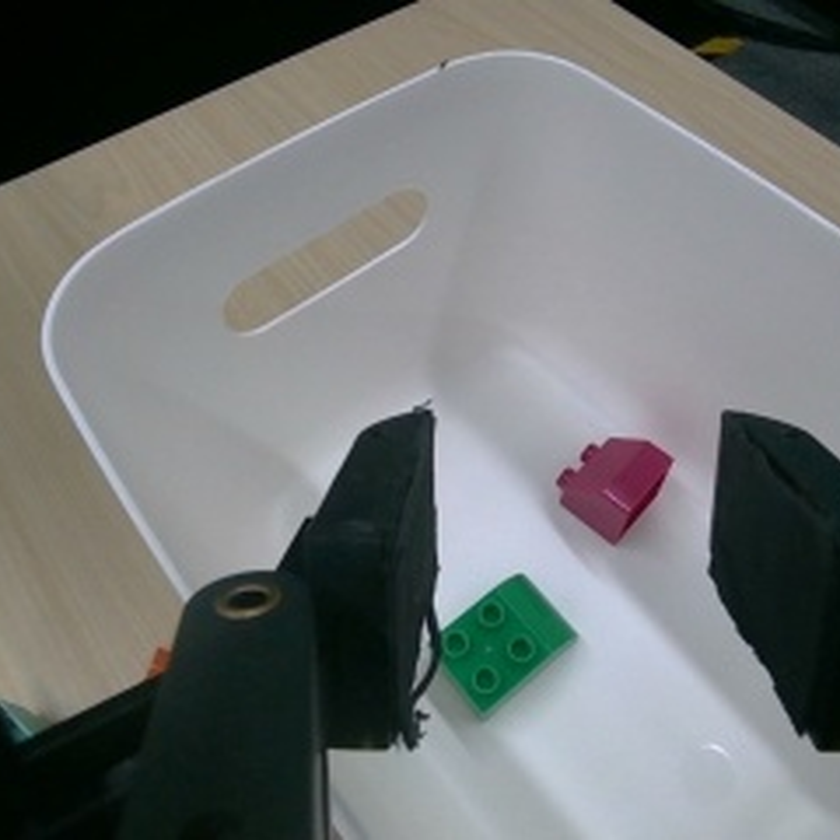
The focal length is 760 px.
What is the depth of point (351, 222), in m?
0.41
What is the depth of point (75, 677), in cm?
28.6
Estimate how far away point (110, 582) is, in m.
0.30
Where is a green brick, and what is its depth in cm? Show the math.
Pixel: (509, 635)
Opposite edges: (455, 681), (546, 604)
Span in pixels = sqrt((546 - 455)^2 + (681 - 604)^2) = 119 px
Actual span: about 4.2 cm
Distance from the camera = focal length * actual span / span in pixels = 760 * 4.2 / 119 = 26.8 cm
